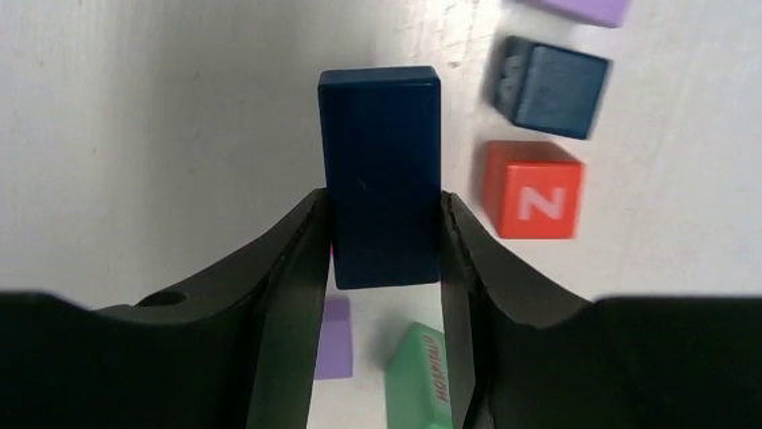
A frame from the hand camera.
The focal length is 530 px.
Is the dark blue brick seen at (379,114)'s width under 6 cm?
yes
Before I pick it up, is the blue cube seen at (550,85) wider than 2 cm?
yes
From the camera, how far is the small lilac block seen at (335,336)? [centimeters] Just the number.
21.4
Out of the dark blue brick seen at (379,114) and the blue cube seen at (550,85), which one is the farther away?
blue cube
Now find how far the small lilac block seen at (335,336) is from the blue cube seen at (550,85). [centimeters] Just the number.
13.0
